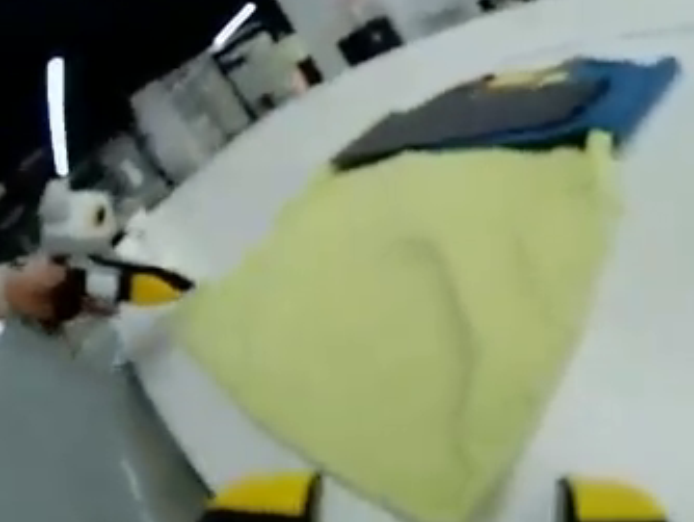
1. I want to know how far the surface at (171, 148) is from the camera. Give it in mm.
~5289 millimetres
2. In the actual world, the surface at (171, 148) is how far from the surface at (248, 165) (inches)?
~196.1 inches
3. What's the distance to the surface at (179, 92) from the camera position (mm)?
~5224 millimetres
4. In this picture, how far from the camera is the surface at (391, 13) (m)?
~2.568 metres
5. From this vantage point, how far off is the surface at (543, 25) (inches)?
~24.6 inches
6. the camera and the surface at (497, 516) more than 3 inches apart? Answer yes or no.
yes
